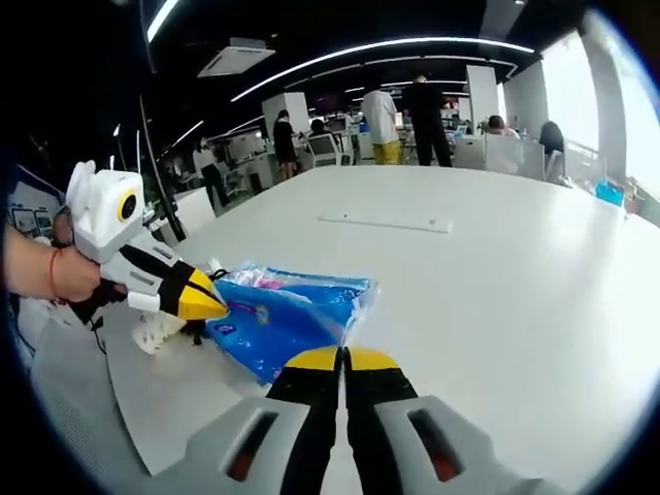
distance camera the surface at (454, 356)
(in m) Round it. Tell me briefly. Roughly 0.18 m.
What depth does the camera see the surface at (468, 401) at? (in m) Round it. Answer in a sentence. Its depth is about 0.13 m.
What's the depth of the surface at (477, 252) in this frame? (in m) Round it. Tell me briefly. Roughly 0.31 m.
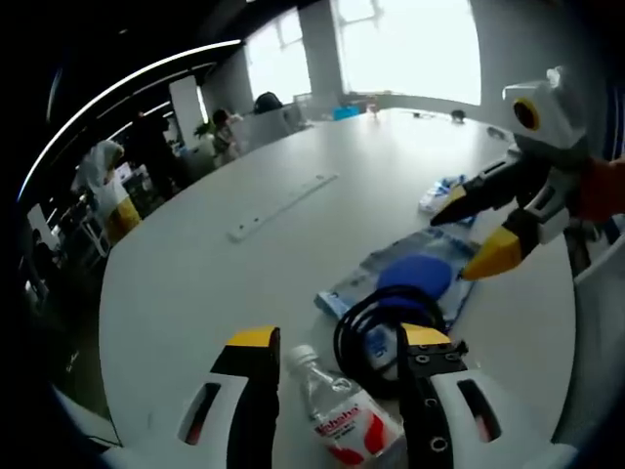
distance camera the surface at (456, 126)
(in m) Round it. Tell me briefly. Roughly 0.92 m.
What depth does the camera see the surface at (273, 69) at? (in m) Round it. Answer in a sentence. Its depth is about 2.63 m.
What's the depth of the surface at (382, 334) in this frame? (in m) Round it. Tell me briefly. Roughly 0.19 m.
